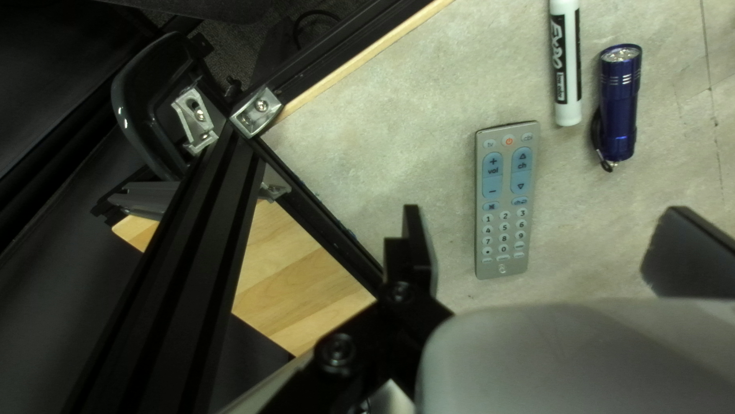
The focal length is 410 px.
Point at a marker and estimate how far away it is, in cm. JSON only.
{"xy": [565, 65], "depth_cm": 27.8}
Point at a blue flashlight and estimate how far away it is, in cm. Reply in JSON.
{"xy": [618, 107], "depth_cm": 29.7}
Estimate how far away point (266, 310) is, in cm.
42.3
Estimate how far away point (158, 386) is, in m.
0.136
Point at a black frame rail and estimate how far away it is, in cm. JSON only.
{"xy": [165, 269], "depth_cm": 16.8}
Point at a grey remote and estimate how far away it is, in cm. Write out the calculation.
Position in the image: (505, 200)
Edges: (475, 200), (532, 200)
Span in the image = 532 − 475 = 57 px
Actual span ≈ 4.9 cm
Distance from the camera = focal length × actual span / span in the image = 410 × 4.9 / 57 = 35.2 cm
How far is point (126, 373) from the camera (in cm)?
13.1
